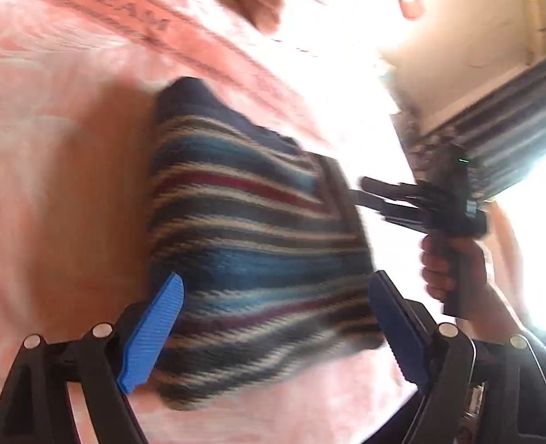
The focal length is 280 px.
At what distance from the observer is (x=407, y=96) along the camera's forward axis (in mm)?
2445

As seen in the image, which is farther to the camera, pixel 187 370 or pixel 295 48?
pixel 295 48

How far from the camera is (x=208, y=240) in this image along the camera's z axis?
0.158 m

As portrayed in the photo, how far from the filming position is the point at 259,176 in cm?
21.3

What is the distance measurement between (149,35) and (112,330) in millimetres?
346

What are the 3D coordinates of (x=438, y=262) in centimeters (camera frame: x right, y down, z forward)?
(18.3, 4.8, 26.3)

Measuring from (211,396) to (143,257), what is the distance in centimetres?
10.3

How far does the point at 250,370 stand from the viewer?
16.0cm

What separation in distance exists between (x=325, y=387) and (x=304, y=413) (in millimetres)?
44

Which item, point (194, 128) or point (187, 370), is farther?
point (194, 128)

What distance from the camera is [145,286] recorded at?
0.553 ft

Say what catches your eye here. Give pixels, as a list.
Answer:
- bed (29, 134)

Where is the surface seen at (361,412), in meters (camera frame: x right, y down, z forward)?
(0.110, 0.245, 0.274)

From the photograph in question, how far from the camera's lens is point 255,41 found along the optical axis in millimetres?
476

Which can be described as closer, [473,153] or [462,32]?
[462,32]

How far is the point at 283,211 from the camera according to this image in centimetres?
22.4

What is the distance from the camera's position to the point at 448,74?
210.7 centimetres

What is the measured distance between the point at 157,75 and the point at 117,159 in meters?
0.126
